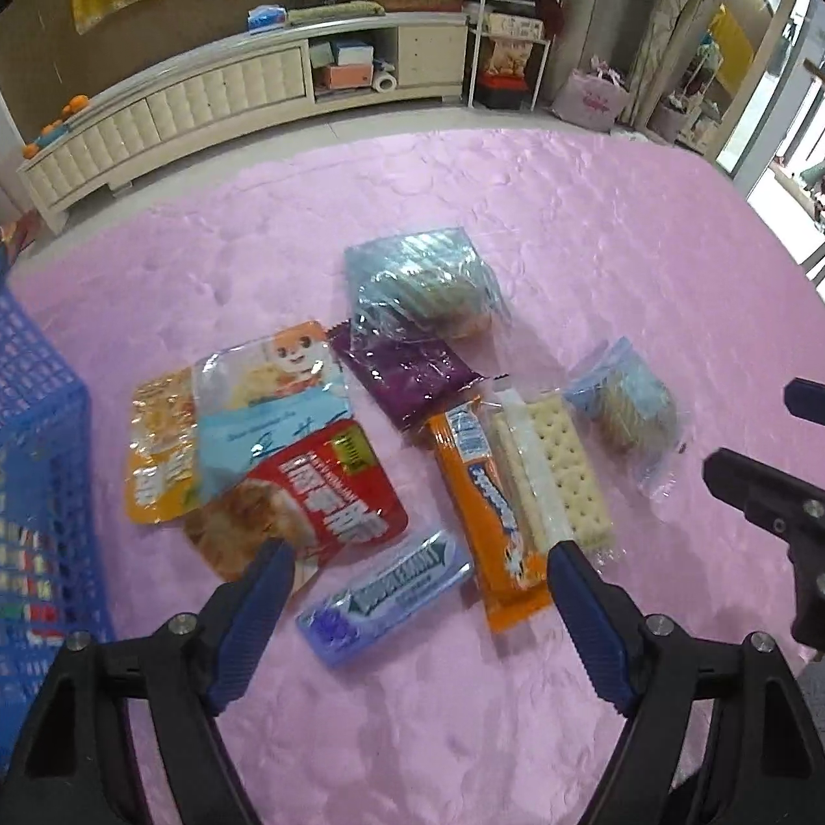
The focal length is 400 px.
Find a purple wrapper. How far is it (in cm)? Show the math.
Location: (405, 377)
Endpoints: (369, 392), (433, 340)
Apparent span = √((433 − 369)² + (392 − 340)²) = 82 px
Actual span ≈ 4.5 cm
Distance from the camera = focal length × actual span / apparent span = 400 × 4.5 / 82 = 22.0 cm
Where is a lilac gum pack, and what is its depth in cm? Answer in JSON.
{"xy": [385, 598], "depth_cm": 15.4}
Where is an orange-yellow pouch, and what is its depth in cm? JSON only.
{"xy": [158, 449], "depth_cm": 18.8}
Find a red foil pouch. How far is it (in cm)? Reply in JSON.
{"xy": [307, 501], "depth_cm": 16.2}
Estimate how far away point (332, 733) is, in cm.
14.5
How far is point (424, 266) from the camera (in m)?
0.196
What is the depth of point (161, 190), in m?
0.954
